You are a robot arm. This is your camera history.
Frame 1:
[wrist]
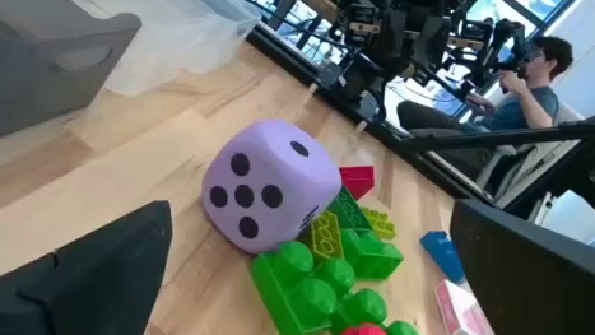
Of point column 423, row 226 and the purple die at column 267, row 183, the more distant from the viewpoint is point column 423, row 226.
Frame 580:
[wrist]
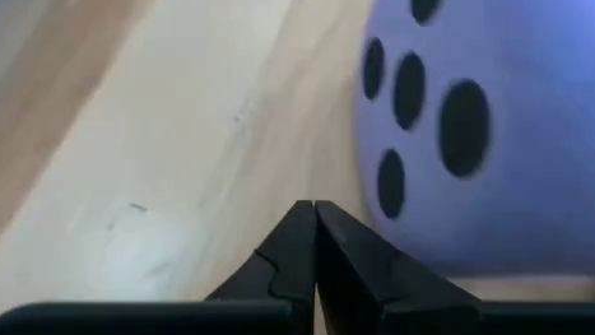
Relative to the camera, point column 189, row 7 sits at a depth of 5.4 in.
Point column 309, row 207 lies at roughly 4.0 in from the camera.
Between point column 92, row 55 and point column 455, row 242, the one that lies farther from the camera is point column 92, row 55.
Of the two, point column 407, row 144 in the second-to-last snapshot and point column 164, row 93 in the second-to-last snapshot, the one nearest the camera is point column 164, row 93 in the second-to-last snapshot.
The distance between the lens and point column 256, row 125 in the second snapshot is 5.1 in.
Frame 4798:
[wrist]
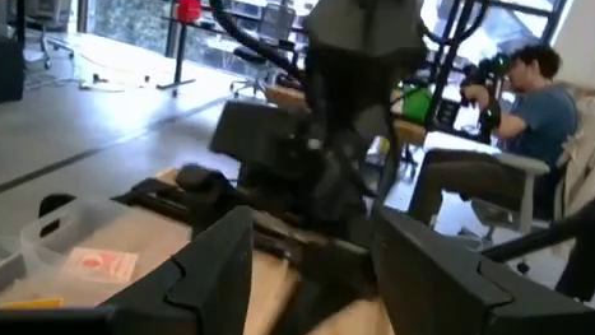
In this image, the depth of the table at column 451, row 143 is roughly 92.6 in.
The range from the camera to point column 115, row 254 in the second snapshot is 4.4 in.
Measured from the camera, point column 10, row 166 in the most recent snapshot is 95.7 in away.
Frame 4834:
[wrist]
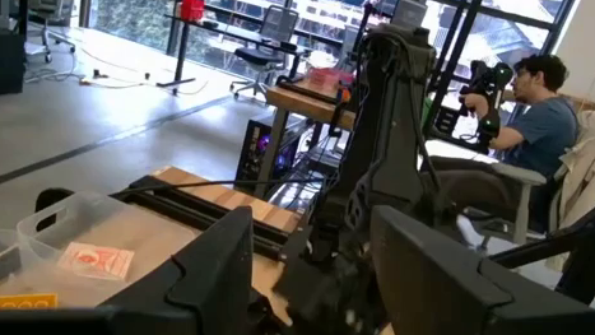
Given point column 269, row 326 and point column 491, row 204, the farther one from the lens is point column 491, row 204.
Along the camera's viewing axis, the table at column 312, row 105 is 76.0 in out.
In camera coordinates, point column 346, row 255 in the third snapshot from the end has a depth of 3.0 in.
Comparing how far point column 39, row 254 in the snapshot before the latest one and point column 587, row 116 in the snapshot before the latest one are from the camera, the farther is point column 587, row 116 in the snapshot before the latest one.
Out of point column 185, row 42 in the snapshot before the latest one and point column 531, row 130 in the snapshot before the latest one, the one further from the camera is point column 185, row 42 in the snapshot before the latest one.
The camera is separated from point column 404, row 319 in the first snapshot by 15.0 in.
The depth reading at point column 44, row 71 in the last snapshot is 156.1 in.
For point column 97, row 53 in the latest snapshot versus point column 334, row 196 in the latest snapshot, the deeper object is point column 97, row 53 in the latest snapshot.
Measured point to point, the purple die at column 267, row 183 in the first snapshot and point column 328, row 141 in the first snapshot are 12.2 in apart.
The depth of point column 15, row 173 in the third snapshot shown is 93.3 in.
